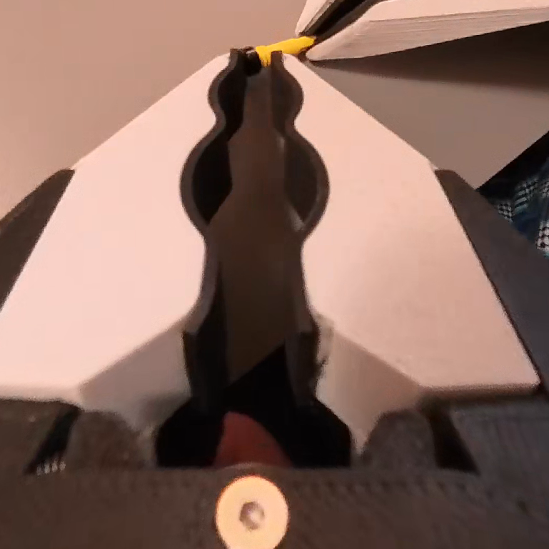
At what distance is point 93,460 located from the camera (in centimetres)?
6.3

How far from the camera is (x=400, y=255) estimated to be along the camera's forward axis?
0.268 feet

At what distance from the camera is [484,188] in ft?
0.56

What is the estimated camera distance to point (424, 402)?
6.9 centimetres

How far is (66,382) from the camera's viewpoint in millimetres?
69

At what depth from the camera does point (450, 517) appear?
0.06 metres

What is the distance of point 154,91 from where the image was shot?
0.14 metres
